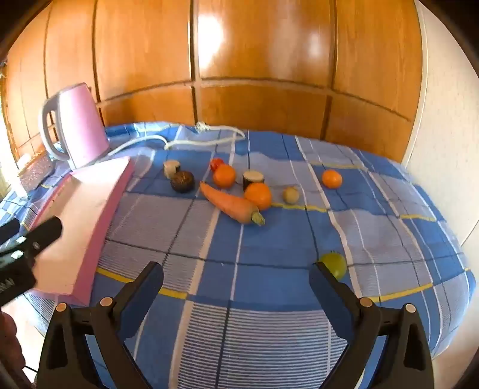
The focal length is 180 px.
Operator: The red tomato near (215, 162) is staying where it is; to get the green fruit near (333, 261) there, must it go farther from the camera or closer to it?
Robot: farther
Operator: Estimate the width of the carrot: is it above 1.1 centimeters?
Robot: yes
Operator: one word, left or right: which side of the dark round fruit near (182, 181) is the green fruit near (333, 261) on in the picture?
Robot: right
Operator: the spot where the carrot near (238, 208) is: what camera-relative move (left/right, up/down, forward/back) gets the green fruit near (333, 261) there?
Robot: left 9.5 centimeters, up 5.3 centimeters, forward 6.8 centimeters
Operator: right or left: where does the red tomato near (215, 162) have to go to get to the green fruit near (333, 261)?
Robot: right
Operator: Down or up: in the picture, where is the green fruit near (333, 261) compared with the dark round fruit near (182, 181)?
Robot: down
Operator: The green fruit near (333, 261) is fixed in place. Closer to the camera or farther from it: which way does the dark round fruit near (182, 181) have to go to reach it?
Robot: closer
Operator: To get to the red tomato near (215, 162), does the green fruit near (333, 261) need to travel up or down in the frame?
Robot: up
